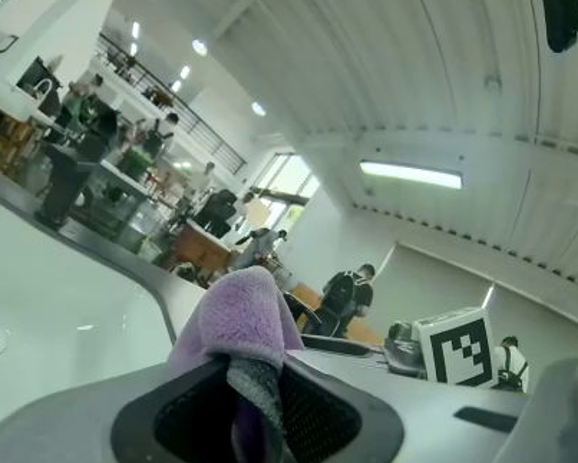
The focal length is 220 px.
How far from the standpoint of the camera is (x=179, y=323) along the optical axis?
283 mm

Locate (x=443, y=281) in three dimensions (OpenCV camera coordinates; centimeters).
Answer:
(255.3, 77.1, 325.0)

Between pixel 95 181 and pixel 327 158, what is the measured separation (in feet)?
11.30

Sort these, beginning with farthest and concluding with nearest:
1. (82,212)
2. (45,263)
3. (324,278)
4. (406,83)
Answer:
(324,278)
(406,83)
(82,212)
(45,263)

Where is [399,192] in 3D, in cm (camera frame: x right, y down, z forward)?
(176.2, -61.8, 338.4)

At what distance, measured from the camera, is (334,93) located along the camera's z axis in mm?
2387

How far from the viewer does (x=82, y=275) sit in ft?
0.69

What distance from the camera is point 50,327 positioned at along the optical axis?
11.6 centimetres

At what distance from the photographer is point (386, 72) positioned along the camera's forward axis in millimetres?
1795

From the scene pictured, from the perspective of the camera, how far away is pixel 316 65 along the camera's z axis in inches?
83.76

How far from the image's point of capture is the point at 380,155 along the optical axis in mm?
2865

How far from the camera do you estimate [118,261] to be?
305 millimetres

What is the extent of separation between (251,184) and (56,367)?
605.6 cm

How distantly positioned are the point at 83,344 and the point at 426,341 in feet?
1.02

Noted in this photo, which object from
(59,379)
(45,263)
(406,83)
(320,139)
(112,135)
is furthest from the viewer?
(320,139)

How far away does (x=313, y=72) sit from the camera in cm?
225.0

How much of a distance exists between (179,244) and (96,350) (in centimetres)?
239.0

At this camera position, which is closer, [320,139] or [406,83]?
[406,83]

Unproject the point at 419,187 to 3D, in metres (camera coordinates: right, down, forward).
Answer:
(1.858, -0.633, 2.950)

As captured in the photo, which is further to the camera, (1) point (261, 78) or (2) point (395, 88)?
(1) point (261, 78)

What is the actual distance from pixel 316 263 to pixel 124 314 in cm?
425.0

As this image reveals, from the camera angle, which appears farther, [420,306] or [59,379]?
[420,306]

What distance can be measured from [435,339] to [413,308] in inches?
152.21
